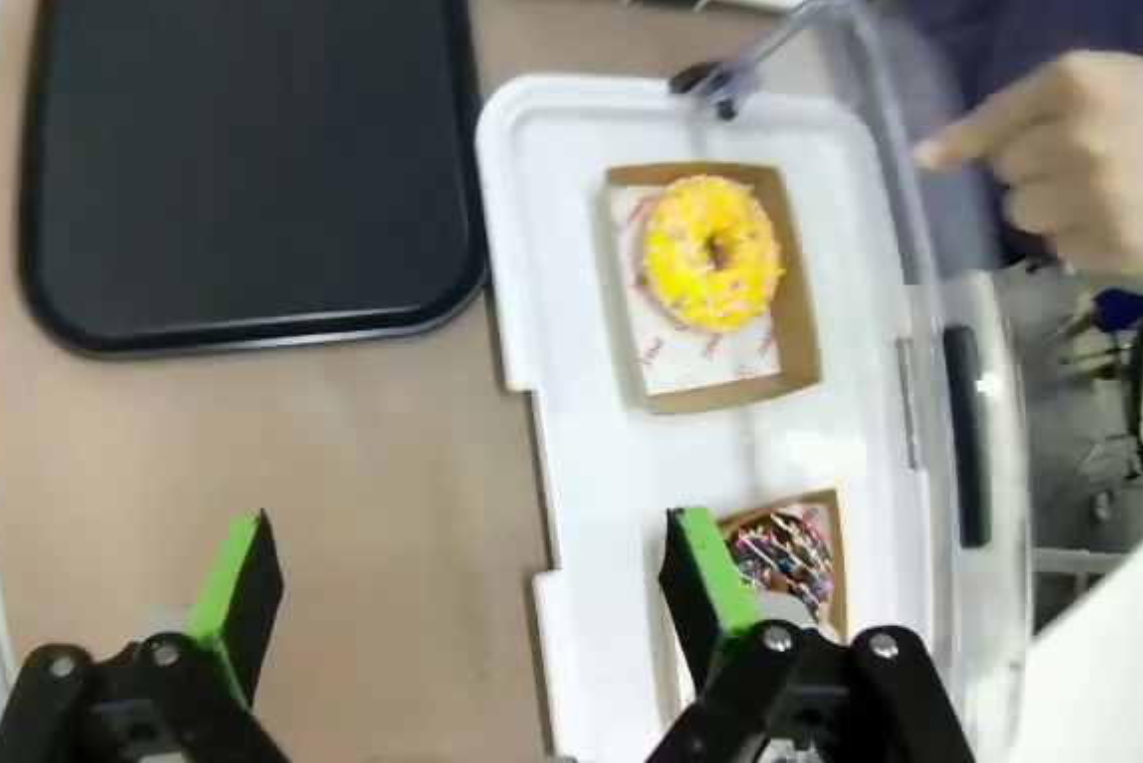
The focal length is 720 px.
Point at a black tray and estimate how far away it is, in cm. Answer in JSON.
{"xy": [251, 120], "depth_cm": 37.4}
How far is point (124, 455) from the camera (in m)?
0.324
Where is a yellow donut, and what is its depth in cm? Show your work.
Position in the image: (711, 254)
Opposite edges: (667, 189), (752, 317)
Size in the image = √((752 − 667)² + (317 − 189)²) = 154 px
Physical size ≈ 9.0 cm
Distance = focal length × physical size ÷ size in the image = 720 × 9.0 ÷ 154 = 42.1 cm
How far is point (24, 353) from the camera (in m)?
0.314
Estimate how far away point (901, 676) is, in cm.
7.6
